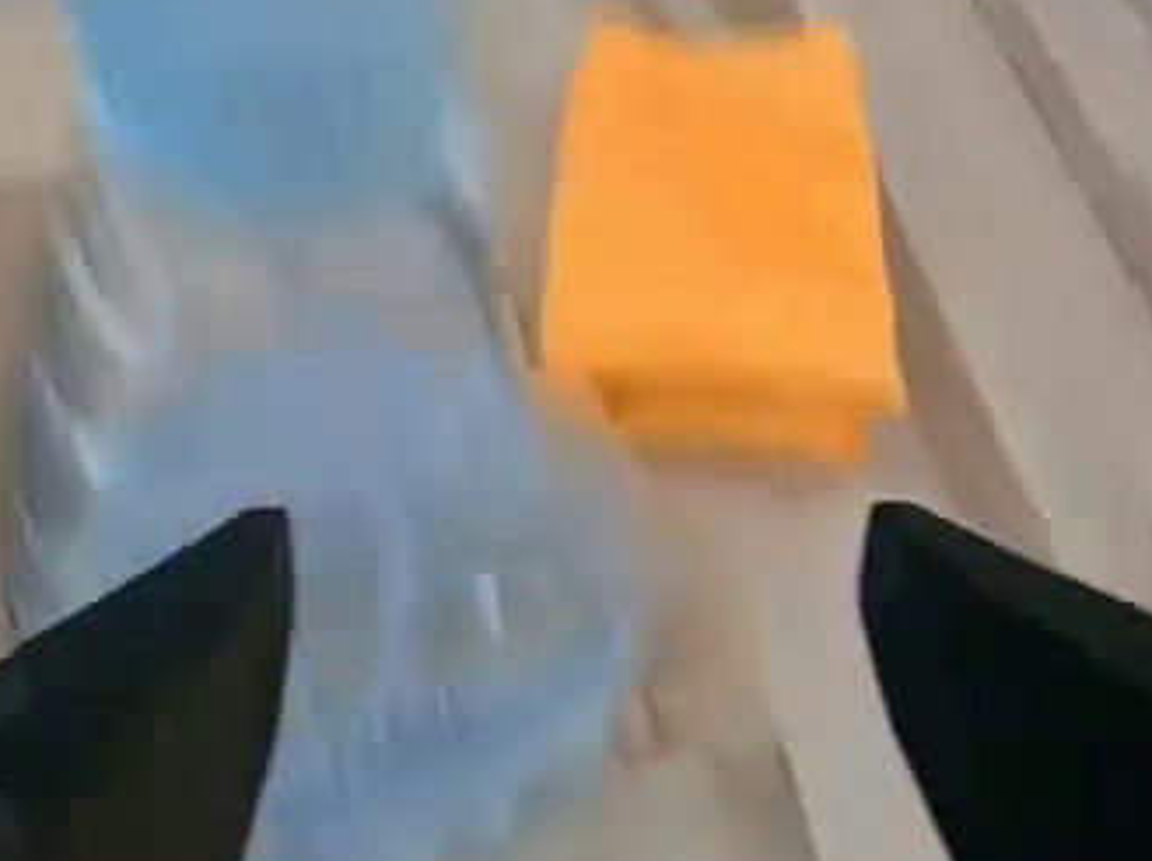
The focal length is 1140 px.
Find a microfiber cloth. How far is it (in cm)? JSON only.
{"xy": [719, 306], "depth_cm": 32.7}
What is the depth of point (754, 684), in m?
0.286
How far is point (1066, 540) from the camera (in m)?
0.312
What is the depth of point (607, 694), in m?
0.282
